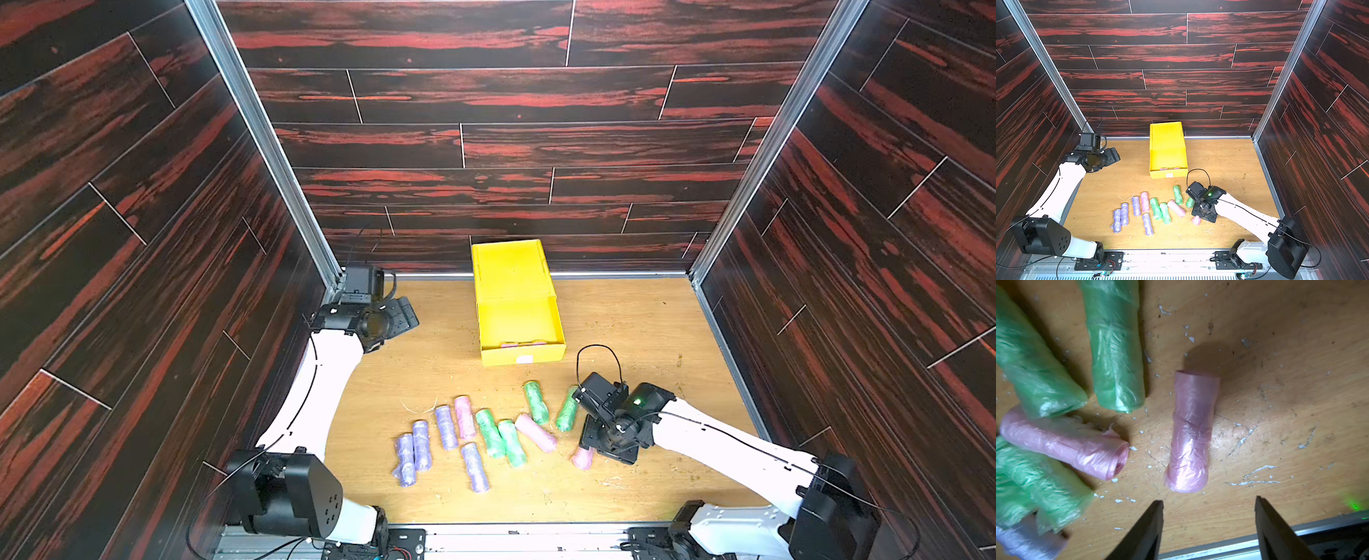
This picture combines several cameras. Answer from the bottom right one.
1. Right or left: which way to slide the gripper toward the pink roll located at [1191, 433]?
left
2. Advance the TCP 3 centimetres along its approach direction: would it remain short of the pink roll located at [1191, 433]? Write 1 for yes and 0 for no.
1
